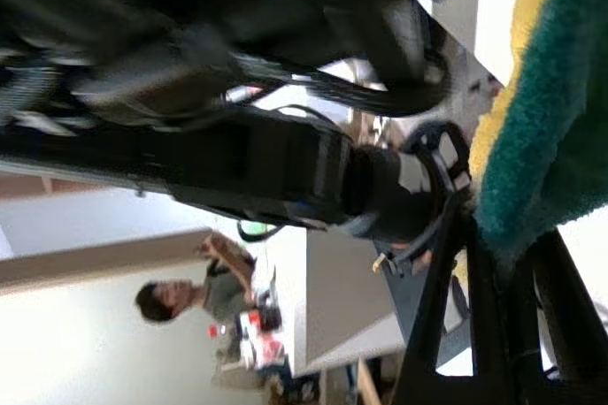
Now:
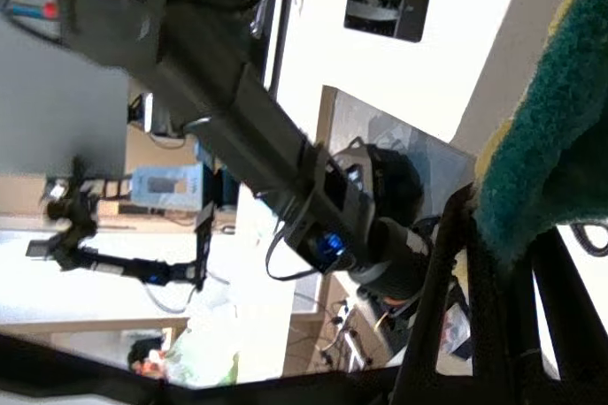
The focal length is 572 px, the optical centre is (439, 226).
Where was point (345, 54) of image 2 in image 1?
out of view
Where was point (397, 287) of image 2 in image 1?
[395, 236]
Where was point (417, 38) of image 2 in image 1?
out of view
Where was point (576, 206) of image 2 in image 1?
on the gripper
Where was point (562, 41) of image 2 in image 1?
on the gripper
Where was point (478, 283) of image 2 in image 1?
on the gripper
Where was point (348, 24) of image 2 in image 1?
out of view
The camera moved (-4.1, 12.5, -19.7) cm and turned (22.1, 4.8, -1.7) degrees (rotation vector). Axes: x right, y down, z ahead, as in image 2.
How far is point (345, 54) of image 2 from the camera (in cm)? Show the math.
Match in image 1: out of view, so can't triangulate
Depth by eye ~ 101.0 cm
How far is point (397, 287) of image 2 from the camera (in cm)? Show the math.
Match in image 1: (395, 236)
Lens distortion: small
Corrected for the turn = (395, 236) rotated by (-22.1, -4.8, 1.7) degrees = (336, 469)
Disparity in y = 469 - 287 = 182 px
Pixels from centre = 469 - 226 = 243 px
Depth = (focal length * move down - pixels from centre * move ahead) / disparity = (572 * 12.5 - 243 * (-19.7)) / 182 = (7150 - (-4787.1)) / 182 = 11937.1 / 182 = 65.6 cm
